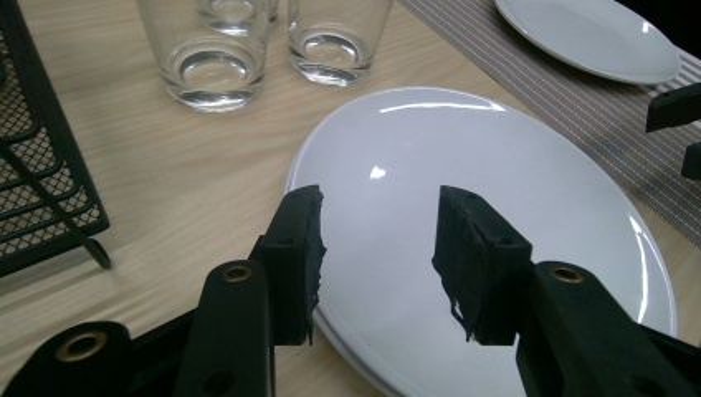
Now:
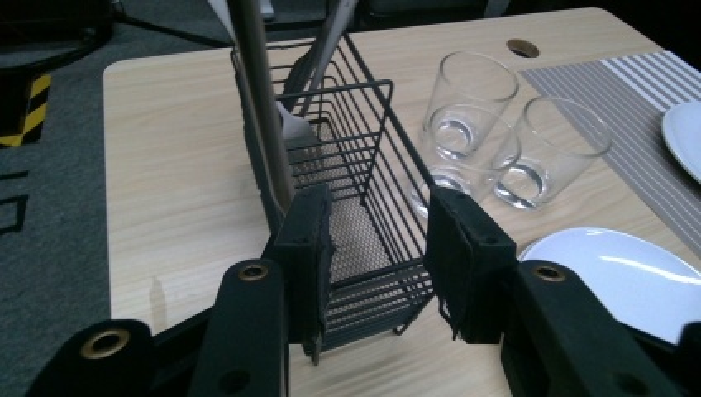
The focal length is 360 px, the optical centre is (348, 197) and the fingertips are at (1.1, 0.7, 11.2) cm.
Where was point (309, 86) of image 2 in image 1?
out of view
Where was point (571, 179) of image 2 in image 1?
[379, 31]
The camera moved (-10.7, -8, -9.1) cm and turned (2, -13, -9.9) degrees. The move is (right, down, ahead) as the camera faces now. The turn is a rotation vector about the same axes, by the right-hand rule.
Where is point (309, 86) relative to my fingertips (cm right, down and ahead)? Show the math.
Match in image 1: out of view, so can't triangulate
Depth: about 26.9 cm
Right of the camera = (x - centre x) * depth / focal length = (309 - 348) * 26.9 / 360 = -2.9 cm
Down from the camera = (y - centre y) * depth / focal length = (86 - 197) * 26.9 / 360 = -8.3 cm
From the fingertips = (right, down, depth) - fingertips = (-2.9, -8.3, 26.9) - (1.1, 0.7, 11.2) = (-4.0, -9.0, 15.7) cm
Between the fingers? no
